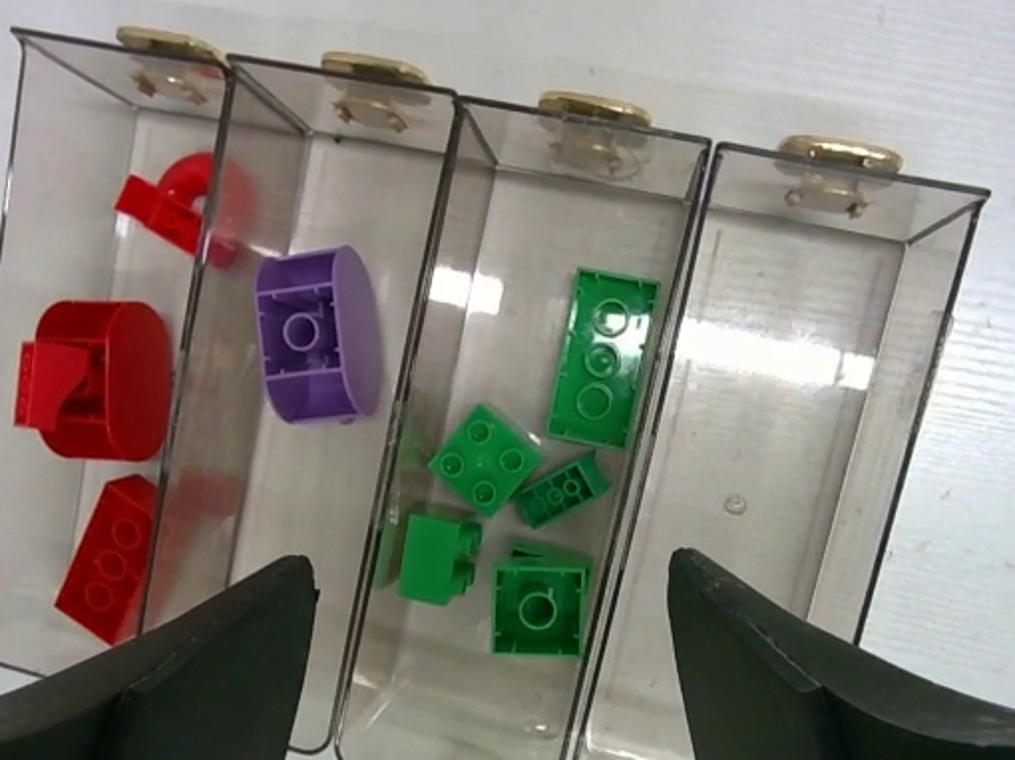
* **breadth of the purple lego at pixel (317, 303):** 5 cm.
* **the purple lego at pixel (317, 303) camera range:** 28 cm.
